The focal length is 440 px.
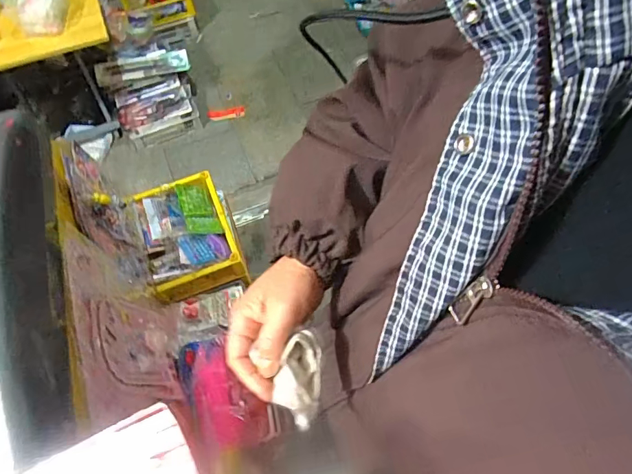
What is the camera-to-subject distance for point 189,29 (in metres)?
1.951

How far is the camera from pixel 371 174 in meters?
0.376

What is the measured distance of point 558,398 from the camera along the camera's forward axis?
0.639 ft

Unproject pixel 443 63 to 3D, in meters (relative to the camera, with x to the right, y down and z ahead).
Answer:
(0.084, -0.114, 0.290)

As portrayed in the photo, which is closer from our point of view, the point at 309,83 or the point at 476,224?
the point at 476,224

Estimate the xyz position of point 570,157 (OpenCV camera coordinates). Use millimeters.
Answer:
(108, -34, 187)

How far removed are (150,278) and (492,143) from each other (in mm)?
932

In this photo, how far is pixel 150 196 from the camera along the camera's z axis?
1.119 meters

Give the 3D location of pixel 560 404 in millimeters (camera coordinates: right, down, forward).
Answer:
(108, 74, 194)

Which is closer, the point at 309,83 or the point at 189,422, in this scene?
the point at 189,422

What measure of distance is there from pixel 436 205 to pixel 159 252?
0.933m

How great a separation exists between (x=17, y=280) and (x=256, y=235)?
88.1 cm

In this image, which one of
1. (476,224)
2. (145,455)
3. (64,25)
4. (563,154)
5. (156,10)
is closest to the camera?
(563,154)

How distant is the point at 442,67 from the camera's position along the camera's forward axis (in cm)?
29.1

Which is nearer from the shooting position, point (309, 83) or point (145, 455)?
point (145, 455)

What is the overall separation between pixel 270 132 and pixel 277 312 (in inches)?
65.58

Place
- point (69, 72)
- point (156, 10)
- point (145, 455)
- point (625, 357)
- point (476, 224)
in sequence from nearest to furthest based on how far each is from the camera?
point (625, 357), point (476, 224), point (145, 455), point (69, 72), point (156, 10)

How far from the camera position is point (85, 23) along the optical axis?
130.6 cm

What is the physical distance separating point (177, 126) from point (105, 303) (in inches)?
46.07

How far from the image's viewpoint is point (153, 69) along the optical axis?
1655 mm

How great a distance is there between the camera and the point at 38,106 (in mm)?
1587

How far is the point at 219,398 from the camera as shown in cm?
85.3

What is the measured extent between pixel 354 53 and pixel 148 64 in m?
0.837
